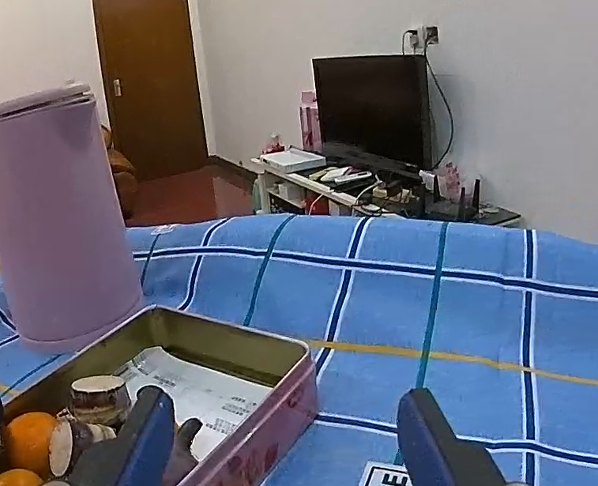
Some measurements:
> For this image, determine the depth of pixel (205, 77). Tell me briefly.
Pixel (205, 77) is at a depth of 4.25 m.
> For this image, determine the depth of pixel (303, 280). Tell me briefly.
Pixel (303, 280) is at a depth of 0.42 m.
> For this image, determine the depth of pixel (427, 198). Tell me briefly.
Pixel (427, 198) is at a depth of 1.65 m.
